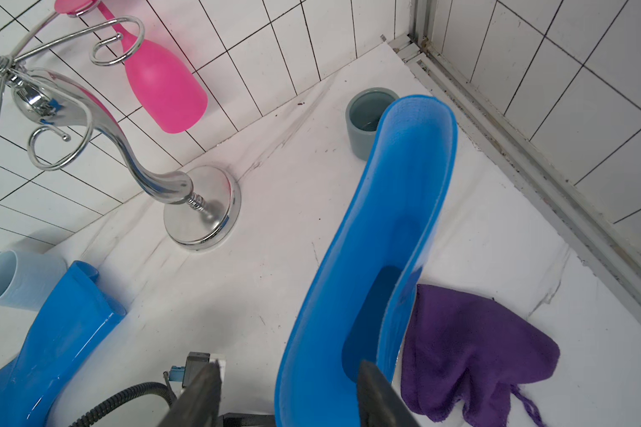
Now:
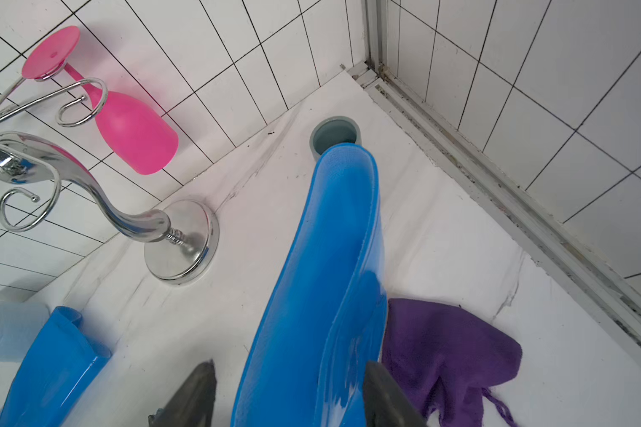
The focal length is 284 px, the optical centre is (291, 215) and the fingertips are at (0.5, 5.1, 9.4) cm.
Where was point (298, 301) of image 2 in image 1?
[348, 273]
